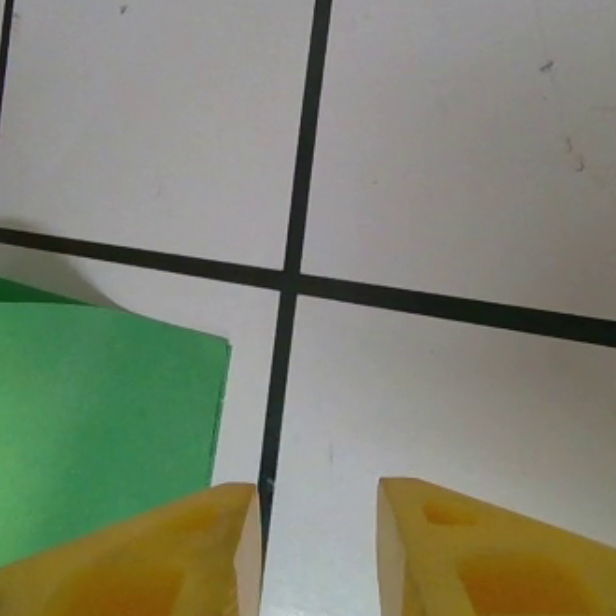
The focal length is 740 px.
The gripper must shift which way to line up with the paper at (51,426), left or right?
left
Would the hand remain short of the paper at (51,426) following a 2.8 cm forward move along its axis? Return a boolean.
True
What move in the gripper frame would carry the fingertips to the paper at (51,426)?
6.0 cm left, 4.1 cm down and 6.6 cm forward
